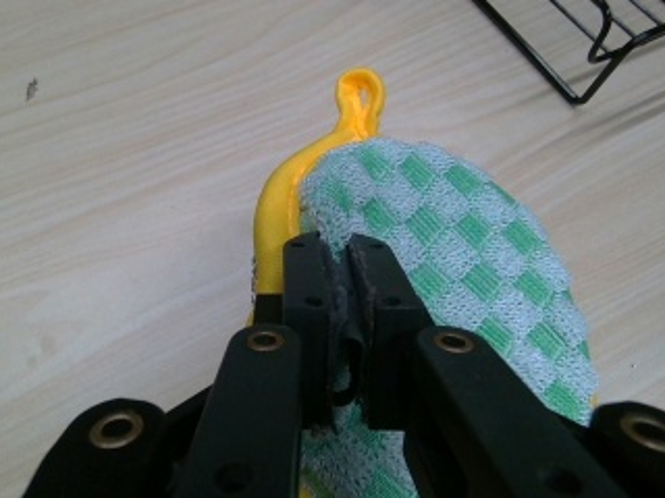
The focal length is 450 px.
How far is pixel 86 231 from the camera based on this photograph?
8.19 inches

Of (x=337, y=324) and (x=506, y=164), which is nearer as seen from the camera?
(x=337, y=324)

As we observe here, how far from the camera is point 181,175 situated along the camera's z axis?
22.4 cm

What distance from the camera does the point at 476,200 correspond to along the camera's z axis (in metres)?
0.144

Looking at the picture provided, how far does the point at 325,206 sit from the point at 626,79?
233mm

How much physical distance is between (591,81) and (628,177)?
0.063 metres

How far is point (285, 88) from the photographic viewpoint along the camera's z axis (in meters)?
0.251

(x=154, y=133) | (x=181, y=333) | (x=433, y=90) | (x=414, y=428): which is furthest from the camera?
(x=433, y=90)

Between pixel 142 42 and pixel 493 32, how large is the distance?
210 millimetres

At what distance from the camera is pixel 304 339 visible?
0.080 m

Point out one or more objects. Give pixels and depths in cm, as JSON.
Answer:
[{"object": "pot holder", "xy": [435, 227], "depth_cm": 13.7}]

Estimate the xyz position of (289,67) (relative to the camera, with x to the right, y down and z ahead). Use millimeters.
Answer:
(-25, -104, 257)

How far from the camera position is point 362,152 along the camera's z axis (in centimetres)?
14.7

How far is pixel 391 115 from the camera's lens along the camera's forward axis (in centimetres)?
24.7

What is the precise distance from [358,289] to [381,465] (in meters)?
0.035

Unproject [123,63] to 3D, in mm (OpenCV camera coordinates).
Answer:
(-121, -108, 251)

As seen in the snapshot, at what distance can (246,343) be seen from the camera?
7.1 cm

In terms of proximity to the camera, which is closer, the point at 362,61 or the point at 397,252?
the point at 397,252
